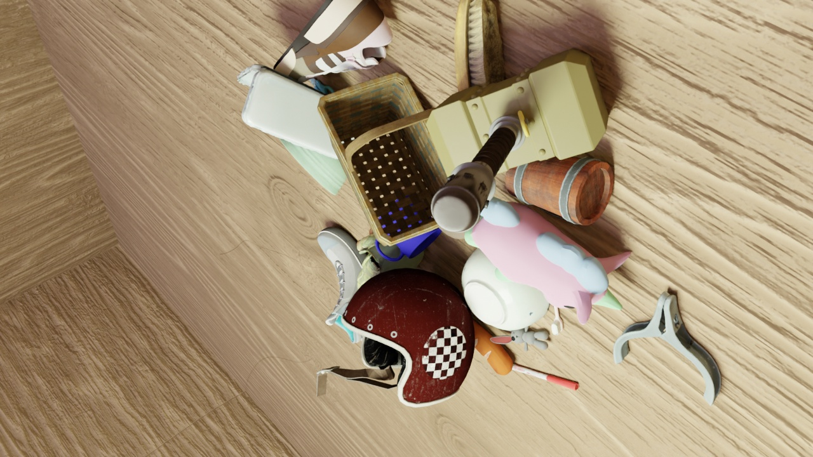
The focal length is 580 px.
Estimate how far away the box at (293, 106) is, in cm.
97.7
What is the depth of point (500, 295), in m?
0.901
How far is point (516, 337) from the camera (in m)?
0.971
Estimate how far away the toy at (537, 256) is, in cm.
77.7
